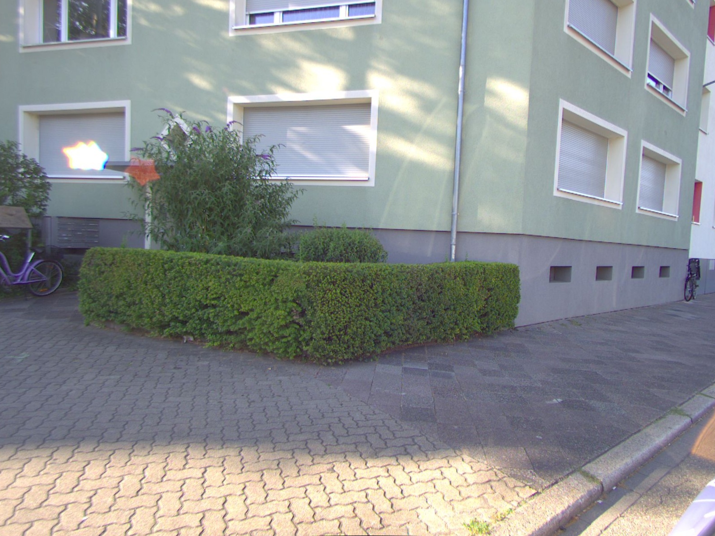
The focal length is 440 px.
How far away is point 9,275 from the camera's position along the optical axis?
7507 millimetres

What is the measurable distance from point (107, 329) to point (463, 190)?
230 inches

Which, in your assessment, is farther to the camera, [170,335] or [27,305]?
[27,305]

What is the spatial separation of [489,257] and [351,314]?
3.62 m

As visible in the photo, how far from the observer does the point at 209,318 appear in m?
5.26

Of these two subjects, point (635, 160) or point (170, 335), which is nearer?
point (170, 335)

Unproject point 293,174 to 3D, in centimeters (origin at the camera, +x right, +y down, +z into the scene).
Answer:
(-129, -184, 907)

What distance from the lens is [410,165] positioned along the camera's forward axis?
8035mm

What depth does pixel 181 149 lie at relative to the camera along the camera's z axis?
5.97 m

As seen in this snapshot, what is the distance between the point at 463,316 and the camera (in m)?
6.36

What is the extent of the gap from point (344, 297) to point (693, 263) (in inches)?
546

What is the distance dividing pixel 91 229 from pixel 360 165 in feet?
18.4

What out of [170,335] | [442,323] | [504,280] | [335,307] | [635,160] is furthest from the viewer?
[635,160]

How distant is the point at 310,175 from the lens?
29.5 ft

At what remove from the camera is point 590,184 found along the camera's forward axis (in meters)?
9.65

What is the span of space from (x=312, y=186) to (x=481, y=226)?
10.7ft

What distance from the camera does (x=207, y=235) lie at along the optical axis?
20.4ft

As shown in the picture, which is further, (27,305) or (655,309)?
(655,309)

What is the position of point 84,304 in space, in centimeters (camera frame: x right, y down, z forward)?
(-351, 45, 578)

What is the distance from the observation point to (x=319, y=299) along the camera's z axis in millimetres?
4813

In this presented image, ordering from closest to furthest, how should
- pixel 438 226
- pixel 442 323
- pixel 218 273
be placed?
1. pixel 218 273
2. pixel 442 323
3. pixel 438 226

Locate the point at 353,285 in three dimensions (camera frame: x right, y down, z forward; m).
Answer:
(-0.04, 0.19, 4.99)

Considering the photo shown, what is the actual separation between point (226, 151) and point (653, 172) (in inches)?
453
